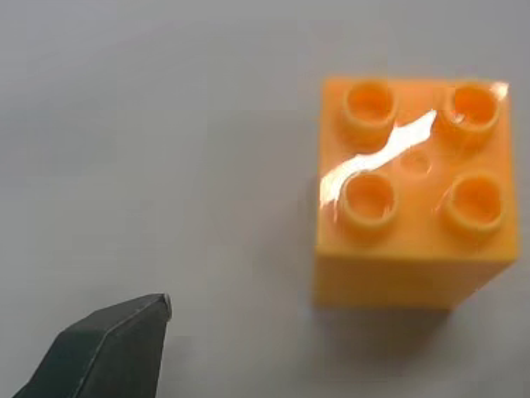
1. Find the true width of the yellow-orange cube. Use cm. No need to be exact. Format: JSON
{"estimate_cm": 3}
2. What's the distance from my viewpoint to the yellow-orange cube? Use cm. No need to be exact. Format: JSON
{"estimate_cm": 9}
